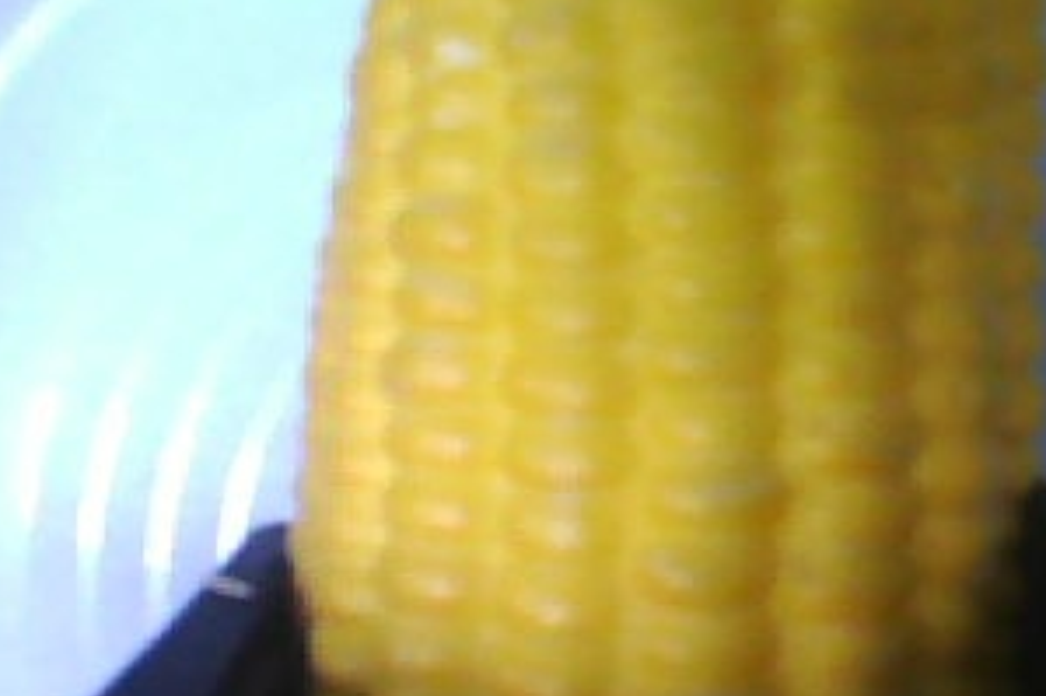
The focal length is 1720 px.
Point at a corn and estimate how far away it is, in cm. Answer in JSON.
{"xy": [680, 354], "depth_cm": 9.4}
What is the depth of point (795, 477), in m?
0.094
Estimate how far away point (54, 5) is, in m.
0.164
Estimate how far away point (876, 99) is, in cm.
9.9
